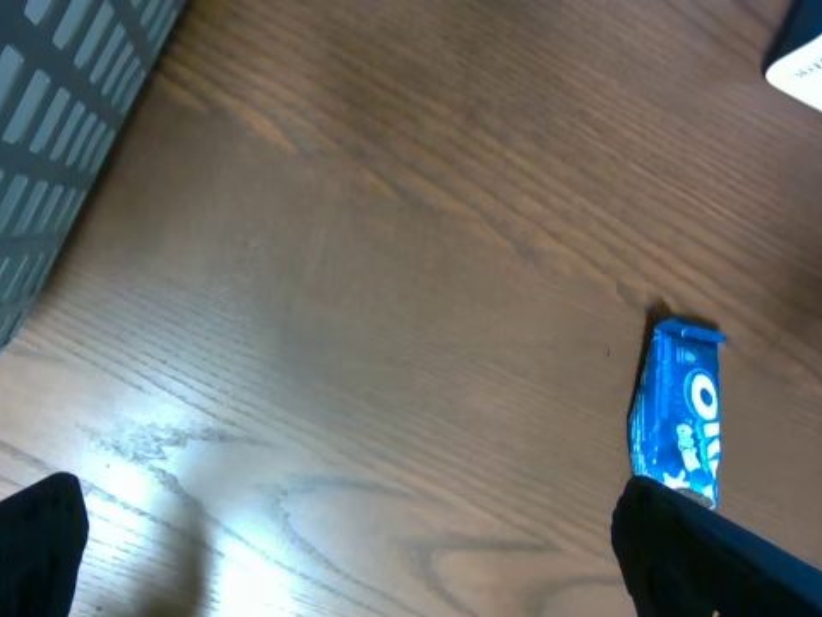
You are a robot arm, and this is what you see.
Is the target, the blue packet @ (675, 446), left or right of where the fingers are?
Right.
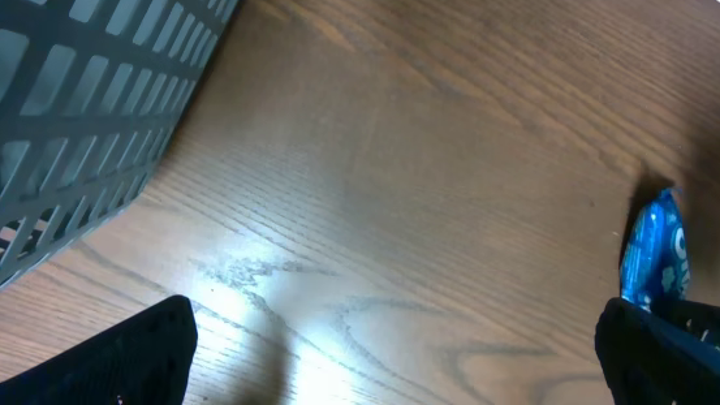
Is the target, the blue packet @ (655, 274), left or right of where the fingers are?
Right.
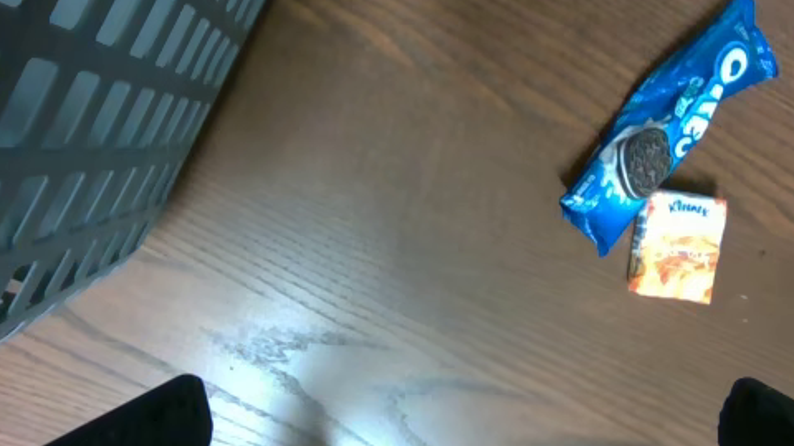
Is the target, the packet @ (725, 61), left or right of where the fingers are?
Right.
